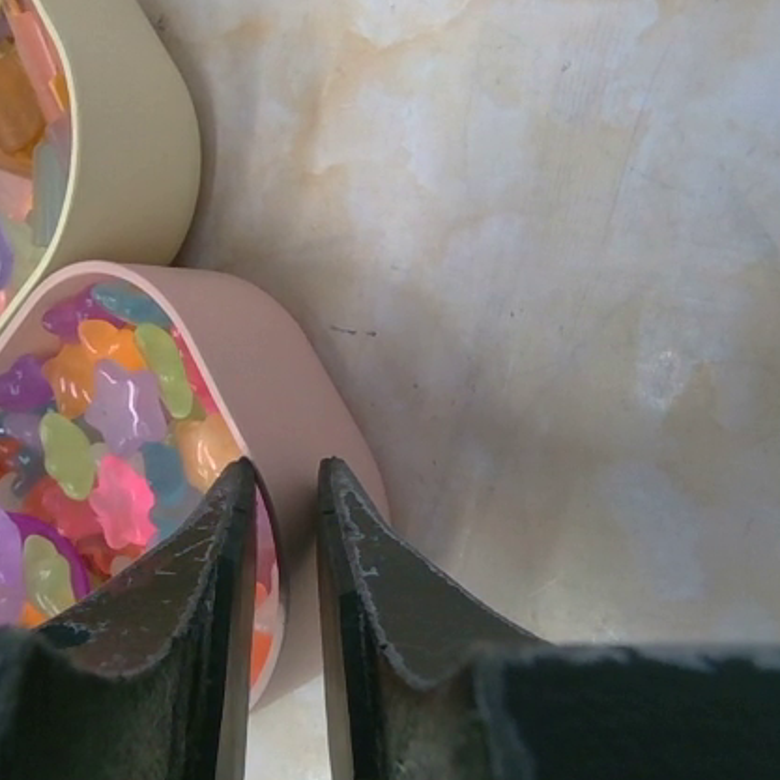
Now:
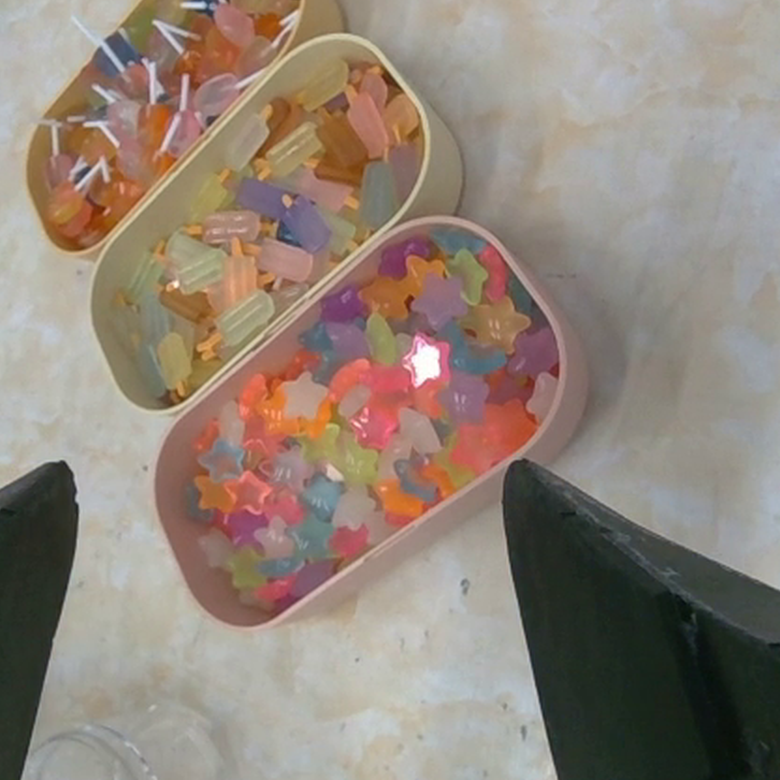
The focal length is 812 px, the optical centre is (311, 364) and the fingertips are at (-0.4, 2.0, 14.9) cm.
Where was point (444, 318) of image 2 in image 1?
[131, 440]
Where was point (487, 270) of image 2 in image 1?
[181, 360]
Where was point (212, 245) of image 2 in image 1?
out of view
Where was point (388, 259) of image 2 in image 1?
[56, 322]
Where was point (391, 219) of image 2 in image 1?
[45, 259]
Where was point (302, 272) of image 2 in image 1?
out of view
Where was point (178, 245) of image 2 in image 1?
out of view
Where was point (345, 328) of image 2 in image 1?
[34, 422]
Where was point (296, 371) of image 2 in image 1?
[1, 467]
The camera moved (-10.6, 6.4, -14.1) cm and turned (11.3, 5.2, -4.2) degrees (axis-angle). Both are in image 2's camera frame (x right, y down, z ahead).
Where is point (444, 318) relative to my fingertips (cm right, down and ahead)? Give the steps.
Match in image 1: (131, 440)
Lens distortion: small
Without the rotation = (131, 440) rotated by (-11.3, -5.2, 4.2) degrees = (32, 594)
Disparity in x = 32 - 444 = -412 px
Pixels from centre = 32 - 311 = -279 px
Depth = (focal length * move right - pixels from centre * move ahead) / disparity = (812 * (-10.6) - (-279) * (-14.1)) / (-412) = (-8607.2 - 3933.9) / (-412) = -12541.1 / (-412) = 30.4 cm
Right of the camera = (x - centre x) * depth / focal length = (444 - 311) * 30.4 / 812 = 5.0 cm
Down from the camera = (y - centre y) * depth / focal length = (318 - 364) * 30.4 / 812 = -1.7 cm
Offset = (right, down, depth) - fingertips = (5.0, -1.7, 30.4) - (-0.4, 2.0, 14.9) = (5.4, -3.7, 15.5) cm
Between the fingers? no
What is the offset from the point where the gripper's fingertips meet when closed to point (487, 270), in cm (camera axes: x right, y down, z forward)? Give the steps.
Match in image 1: (181, 360)
Lens distortion: small
Without the rotation = (181, 360) rotated by (-11.3, -5.2, 4.2) degrees = (96, 511)
Disparity in x = 96 - 487 = -391 px
Pixels from centre = 96 - 311 = -215 px
Depth = (focal length * move right - pixels from centre * move ahead) / disparity = (812 * (-10.6) - (-215) * (-14.1)) / (-391) = (-8607.2 - 3031.5) / (-391) = -11638.7 / (-391) = 29.8 cm
Right of the camera = (x - centre x) * depth / focal length = (487 - 311) * 29.8 / 812 = 6.5 cm
Down from the camera = (y - centre y) * depth / focal length = (270 - 364) * 29.8 / 812 = -3.4 cm
Offset = (right, down, depth) - fingertips = (6.5, -3.4, 29.8) - (-0.4, 2.0, 14.9) = (6.9, -5.4, 14.9) cm
Between the fingers? no
